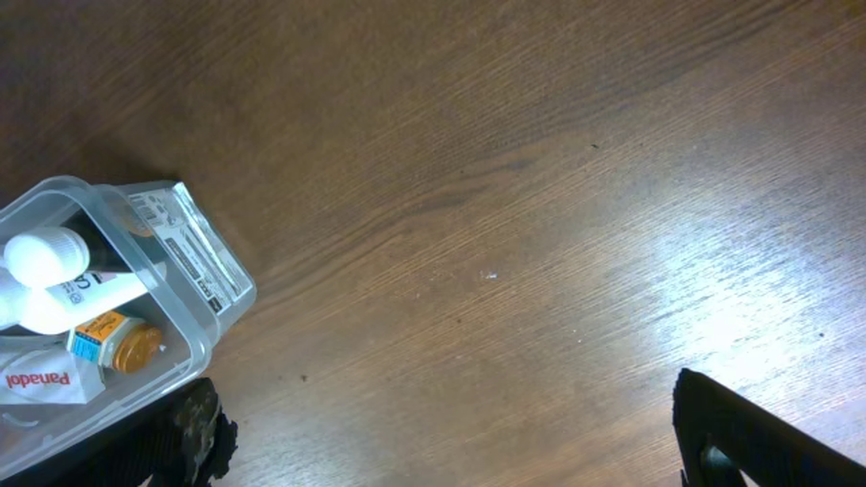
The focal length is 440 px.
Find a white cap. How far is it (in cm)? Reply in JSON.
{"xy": [46, 254], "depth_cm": 22.3}
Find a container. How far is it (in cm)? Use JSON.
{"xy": [149, 218], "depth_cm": 26.6}
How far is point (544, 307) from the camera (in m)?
0.333
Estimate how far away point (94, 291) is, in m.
0.269
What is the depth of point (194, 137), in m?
0.319
